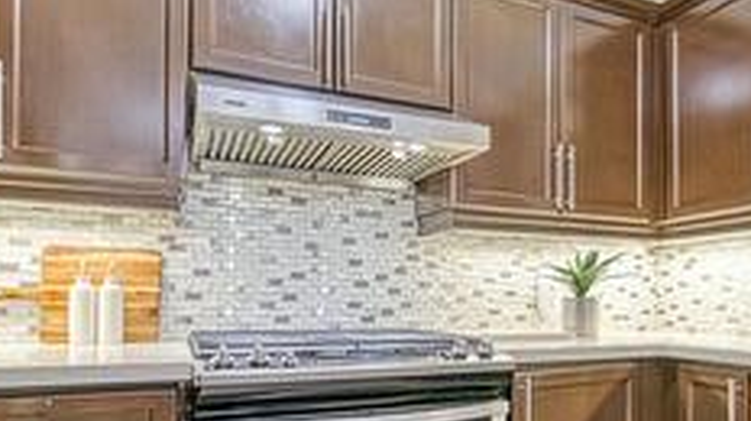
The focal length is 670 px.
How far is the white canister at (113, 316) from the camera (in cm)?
182.3
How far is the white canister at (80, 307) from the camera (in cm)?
179.4
